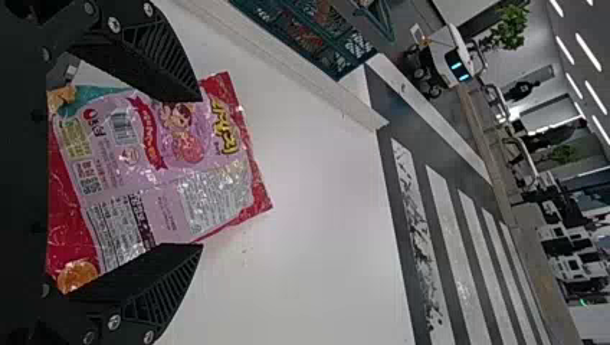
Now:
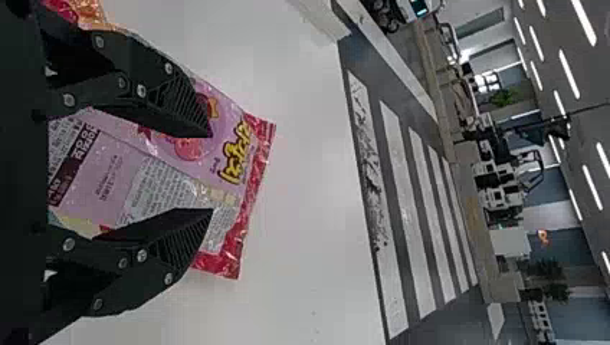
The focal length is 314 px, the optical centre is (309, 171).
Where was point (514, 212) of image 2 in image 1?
[599, 284]
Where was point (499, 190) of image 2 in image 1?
[575, 258]
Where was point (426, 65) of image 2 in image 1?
[473, 125]
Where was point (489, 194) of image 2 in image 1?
[563, 263]
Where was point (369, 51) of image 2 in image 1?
[411, 116]
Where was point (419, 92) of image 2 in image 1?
[467, 153]
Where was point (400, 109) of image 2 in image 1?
[448, 173]
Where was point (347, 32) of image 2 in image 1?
[384, 122]
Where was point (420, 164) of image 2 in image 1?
[475, 230]
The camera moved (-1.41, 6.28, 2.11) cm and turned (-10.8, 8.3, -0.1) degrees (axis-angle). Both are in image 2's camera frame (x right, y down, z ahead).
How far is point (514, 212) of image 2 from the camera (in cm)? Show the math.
In image 1: (599, 284)
Lens distortion: small
Corrected for the turn = (599, 284) rotated by (10.8, -8.3, 0.1) degrees = (514, 213)
Shift in y = 213 - 212 = 1 px, too small to triangulate
Depth by eye: about 877.6 cm
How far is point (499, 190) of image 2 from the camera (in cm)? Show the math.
In image 1: (575, 258)
Lens distortion: small
Corrected for the turn = (575, 258) rotated by (10.8, -8.3, 0.1) degrees = (498, 192)
Shift in y = 192 - 190 = 2 px, too small to triangulate
Depth by eye: about 800.1 cm
